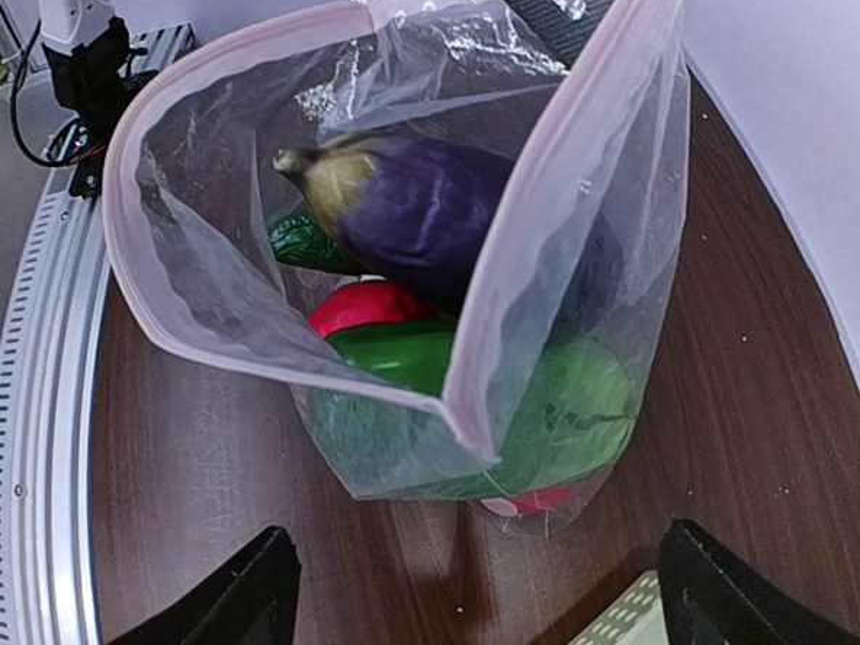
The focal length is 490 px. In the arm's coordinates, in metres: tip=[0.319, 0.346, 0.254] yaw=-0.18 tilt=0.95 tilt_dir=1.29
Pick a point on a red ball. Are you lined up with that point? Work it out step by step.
Red ball: pixel (366, 302)
Where the gripper would land, going straight down: (432, 555)
Gap right in the picture ≈ -0.039 m
Gap up in the picture ≈ 0.113 m
Picture right, in the arm's axes = (cos(yaw), sin(yaw)) = (cos(-0.18), sin(-0.18)) = (0.984, -0.179)
Picture up, in the arm's axes = (-sin(yaw), cos(yaw)) = (0.179, 0.984)
Move = gap right * picture right + gap up * picture up = -0.039 * (0.984, -0.179) + 0.113 * (0.179, 0.984) = (-0.018, 0.118) m
Goal = tip + move = (0.319, 0.346) + (-0.018, 0.118) = (0.301, 0.464) m
Distance to move = sqrt((-0.018)^2 + 0.118^2) = 0.119 m
Lined up (within 0.02 m)? 0.119 >= 0.02, so no
